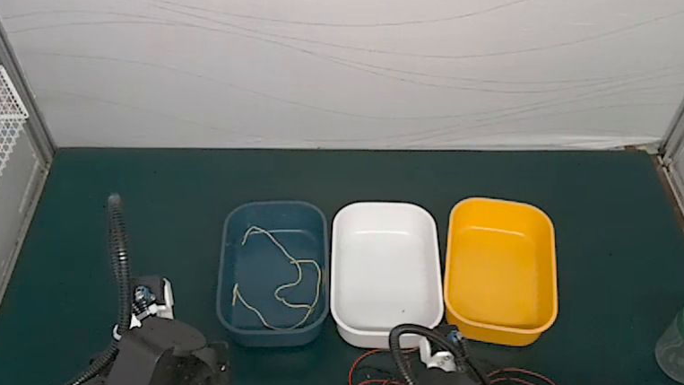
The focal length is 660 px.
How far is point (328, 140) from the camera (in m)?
1.254
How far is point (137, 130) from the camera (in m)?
1.233
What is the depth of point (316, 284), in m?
1.035
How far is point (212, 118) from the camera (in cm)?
119.5
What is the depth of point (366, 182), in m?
1.212
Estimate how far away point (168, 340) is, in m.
0.543
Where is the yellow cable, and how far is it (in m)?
(297, 262), 1.066 m
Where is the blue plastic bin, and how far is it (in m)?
(272, 267), 1.066 m
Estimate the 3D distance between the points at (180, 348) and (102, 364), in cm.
6.7
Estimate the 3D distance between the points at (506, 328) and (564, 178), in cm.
39.2
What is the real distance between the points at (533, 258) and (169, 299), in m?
0.639
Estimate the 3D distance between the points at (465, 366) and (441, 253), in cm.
32.7
